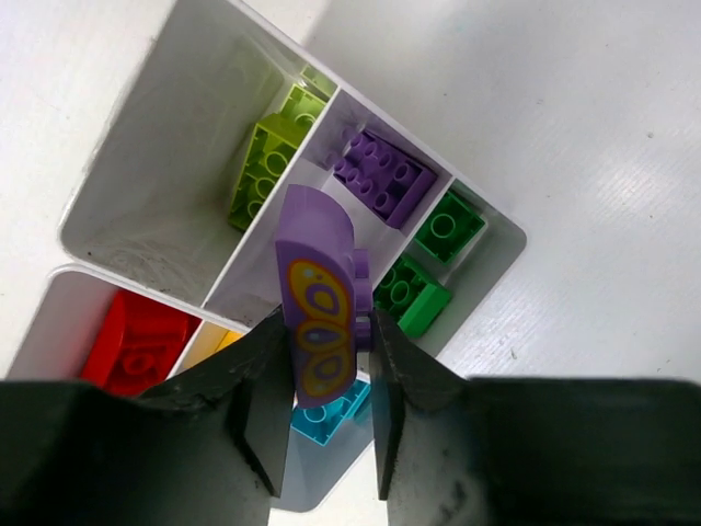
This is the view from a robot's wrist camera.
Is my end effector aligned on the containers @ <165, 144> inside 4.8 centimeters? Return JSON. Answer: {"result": false}
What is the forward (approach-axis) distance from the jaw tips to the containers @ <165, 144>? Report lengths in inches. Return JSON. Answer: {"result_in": 2.1}
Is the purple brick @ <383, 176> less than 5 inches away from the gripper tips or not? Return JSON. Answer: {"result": true}
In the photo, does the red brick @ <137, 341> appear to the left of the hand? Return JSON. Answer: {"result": true}
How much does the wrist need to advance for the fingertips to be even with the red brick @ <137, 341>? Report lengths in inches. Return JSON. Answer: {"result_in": 0.5}
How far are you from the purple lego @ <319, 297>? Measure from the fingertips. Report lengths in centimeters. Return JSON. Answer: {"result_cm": 3.2}
